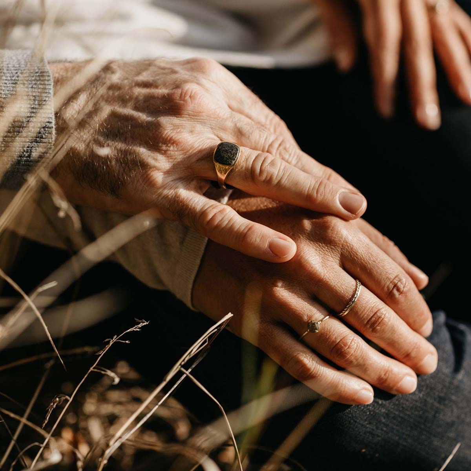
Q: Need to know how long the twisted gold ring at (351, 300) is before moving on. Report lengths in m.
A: 0.018 m
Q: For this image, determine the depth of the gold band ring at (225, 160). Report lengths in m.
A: 0.316 m
